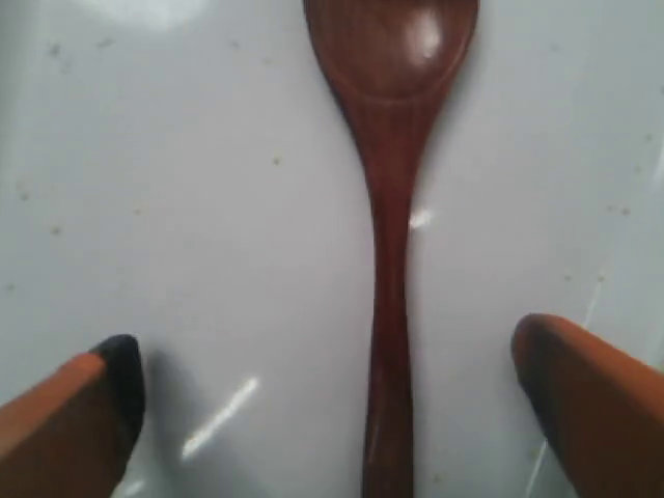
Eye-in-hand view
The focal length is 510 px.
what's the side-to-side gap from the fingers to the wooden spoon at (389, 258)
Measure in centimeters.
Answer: 1.3cm right
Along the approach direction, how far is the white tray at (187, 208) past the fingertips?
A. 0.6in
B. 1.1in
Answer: B.
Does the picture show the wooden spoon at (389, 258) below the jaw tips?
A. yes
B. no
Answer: B.
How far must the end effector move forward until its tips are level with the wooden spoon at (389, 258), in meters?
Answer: 0.014m
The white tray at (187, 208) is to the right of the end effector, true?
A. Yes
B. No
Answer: B.
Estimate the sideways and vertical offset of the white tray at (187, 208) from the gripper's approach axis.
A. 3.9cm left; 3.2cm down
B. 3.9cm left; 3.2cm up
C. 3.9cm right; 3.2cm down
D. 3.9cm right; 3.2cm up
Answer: B.
